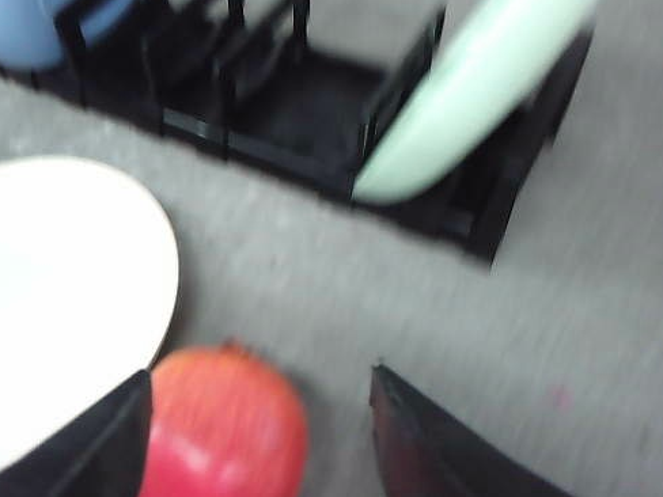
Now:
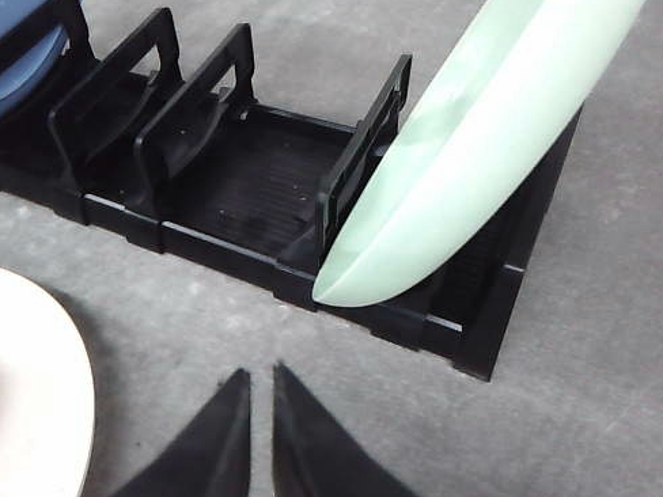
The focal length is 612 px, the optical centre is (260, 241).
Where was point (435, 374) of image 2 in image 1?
[445, 262]
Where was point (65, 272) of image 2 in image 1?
[146, 176]
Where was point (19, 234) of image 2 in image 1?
[106, 145]
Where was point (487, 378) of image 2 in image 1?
[488, 265]
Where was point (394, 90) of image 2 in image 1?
[428, 34]
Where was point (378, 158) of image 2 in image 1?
[412, 87]
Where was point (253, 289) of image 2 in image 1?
[301, 195]
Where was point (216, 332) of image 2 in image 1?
[270, 226]
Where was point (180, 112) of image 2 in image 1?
[249, 42]
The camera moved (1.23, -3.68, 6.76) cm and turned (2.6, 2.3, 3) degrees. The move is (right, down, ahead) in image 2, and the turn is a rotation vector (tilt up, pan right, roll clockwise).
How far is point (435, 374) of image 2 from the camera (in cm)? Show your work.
Same point in image 1: (445, 262)
Lens distortion: small
Corrected for the turn = (445, 262) rotated by (-2.6, -2.3, -3) degrees = (420, 280)
Shift in y = 280 - 374 = -94 px
Pixels from centre = 280 - 241 = 39 px
Depth = (focal length * move down - pixels from centre * move ahead) / shift = (612 * (-3.68) - 39 * 6.76) / (-94) = (-2252.16 - 263.64) / (-94) = -2515.8 / (-94) = 26.8 cm
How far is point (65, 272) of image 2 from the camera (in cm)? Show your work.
Same point in image 1: (146, 176)
Lens distortion: small
Corrected for the turn = (146, 176) rotated by (-2.6, -2.3, -3) degrees = (118, 210)
Shift in y = 210 - 272 = -62 px
Pixels from centre = 210 - 241 = -31 px
Depth = (focal length * move down - pixels from centre * move ahead) / shift = (612 * (-3.68) - (-31) * 6.76) / (-62) = (-2252.16 - (-209.56)) / (-62) = -2042.6 / (-62) = 32.9 cm
